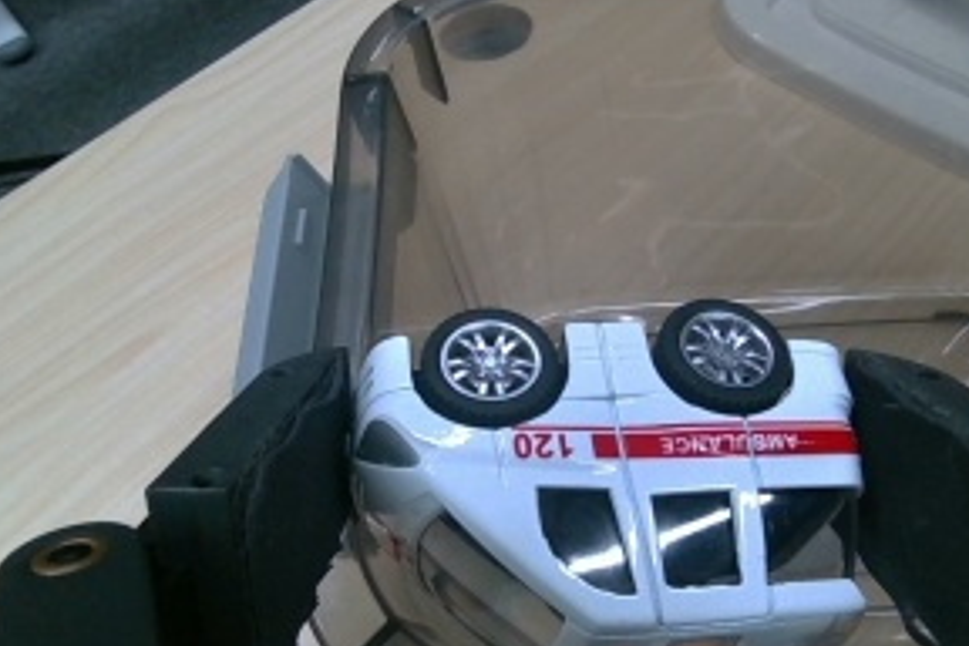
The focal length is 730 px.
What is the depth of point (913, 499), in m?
0.083
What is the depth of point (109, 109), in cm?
127.9
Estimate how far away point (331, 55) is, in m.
0.355
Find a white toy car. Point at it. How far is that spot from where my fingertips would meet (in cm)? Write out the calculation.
Where the fingertips would meet: pixel (596, 412), depth: about 11.4 cm
White toy car: pixel (600, 476), depth: about 8.5 cm
Forward = object depth - fingertip depth = 8.5 - 11.4 = -2.9 cm
Right of the fingertips: about -0.2 cm
Down from the fingertips: about 0.5 cm
Distance = sqrt(forward^2 + right^2 + down^2) = sqrt((-2.9)^2 + (-0.2)^2 + 0.5^2) = 2.9 cm
